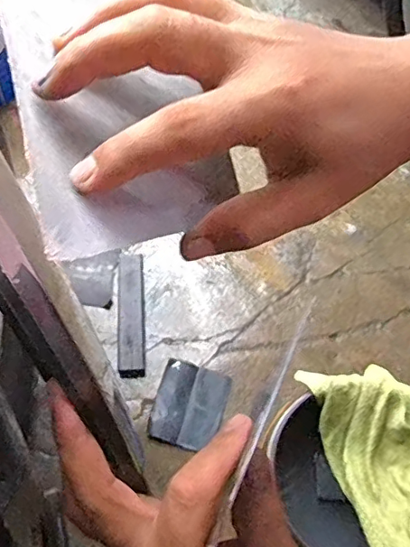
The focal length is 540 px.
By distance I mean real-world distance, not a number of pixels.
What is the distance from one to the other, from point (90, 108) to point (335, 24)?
1.323 m

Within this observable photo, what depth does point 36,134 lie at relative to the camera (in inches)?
8.58

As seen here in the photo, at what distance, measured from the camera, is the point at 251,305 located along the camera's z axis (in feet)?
3.307

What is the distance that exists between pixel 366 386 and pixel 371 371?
0.083 ft

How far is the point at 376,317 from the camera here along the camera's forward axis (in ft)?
3.204

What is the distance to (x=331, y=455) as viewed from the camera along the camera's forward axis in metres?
0.658

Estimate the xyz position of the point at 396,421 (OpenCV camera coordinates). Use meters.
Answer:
(0.228, 0.178, 0.653)

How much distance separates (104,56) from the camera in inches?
8.18

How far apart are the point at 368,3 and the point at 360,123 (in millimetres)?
1392

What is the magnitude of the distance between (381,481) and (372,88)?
1.765 ft

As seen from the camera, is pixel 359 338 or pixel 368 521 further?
pixel 359 338

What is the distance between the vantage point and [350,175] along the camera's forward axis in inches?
9.39

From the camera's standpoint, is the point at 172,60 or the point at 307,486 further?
the point at 307,486

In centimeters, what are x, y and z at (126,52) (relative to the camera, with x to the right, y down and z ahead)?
(-3.0, -8.3, 20.8)

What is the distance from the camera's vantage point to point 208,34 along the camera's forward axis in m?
0.211

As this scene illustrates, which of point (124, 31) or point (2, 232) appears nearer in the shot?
point (2, 232)

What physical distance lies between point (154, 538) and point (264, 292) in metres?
0.814

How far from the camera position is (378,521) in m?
0.610

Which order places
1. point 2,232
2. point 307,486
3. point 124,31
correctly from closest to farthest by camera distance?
point 2,232
point 124,31
point 307,486

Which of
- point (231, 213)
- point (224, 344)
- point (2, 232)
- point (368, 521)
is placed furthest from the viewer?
point (224, 344)

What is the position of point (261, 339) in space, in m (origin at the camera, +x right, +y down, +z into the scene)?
(0.098, 0.119, 0.954)

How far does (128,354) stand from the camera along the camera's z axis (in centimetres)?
91.3

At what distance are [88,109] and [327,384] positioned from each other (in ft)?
1.668
